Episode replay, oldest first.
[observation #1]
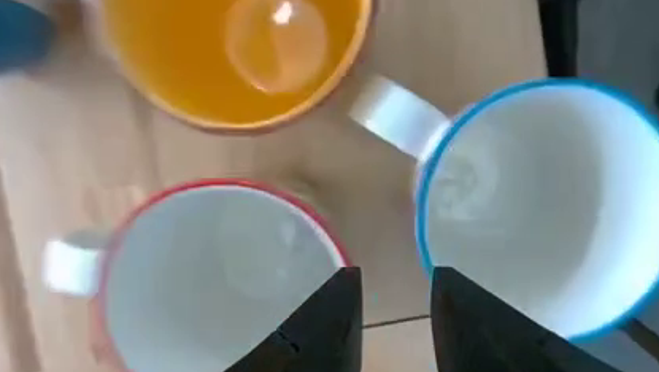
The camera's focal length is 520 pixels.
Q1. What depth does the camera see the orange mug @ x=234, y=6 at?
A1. 249 millimetres.

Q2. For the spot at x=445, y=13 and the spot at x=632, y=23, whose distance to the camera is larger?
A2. The spot at x=632, y=23.

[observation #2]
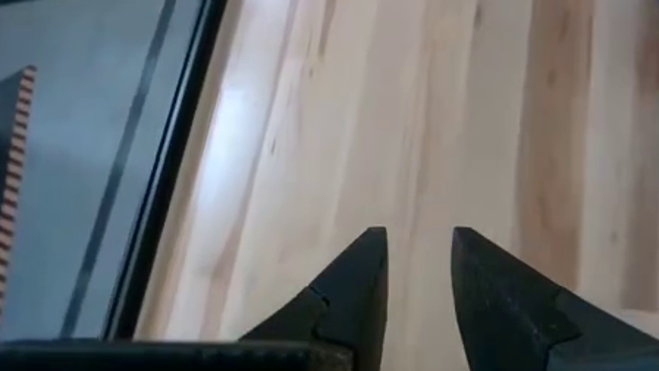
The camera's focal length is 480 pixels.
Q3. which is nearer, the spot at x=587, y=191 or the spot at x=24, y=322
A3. The spot at x=587, y=191.

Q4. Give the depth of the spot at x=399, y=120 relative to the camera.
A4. 371 millimetres.

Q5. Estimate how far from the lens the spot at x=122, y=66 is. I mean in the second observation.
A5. 2103 millimetres.

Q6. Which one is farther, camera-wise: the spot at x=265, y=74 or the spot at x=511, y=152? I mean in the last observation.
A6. The spot at x=265, y=74.

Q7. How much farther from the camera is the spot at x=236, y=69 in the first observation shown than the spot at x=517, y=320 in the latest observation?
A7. 191 millimetres.

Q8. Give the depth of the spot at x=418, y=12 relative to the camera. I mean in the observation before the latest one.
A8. 252 millimetres.

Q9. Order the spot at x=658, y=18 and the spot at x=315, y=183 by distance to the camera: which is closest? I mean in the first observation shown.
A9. The spot at x=315, y=183.

